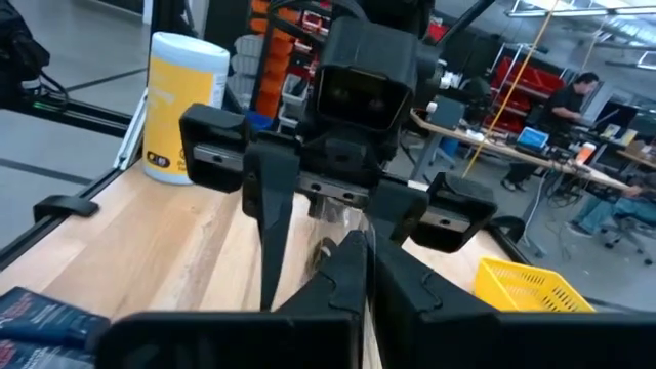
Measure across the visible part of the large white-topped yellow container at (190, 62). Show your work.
Actual size ≈ 21.9 cm
Opposite edges: (171, 182), (192, 38)
Size in the image = √((192 - 171)² + (182 - 38)²) = 146 px
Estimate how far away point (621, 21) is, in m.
4.275
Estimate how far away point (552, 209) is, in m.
3.388
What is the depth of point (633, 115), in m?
4.387
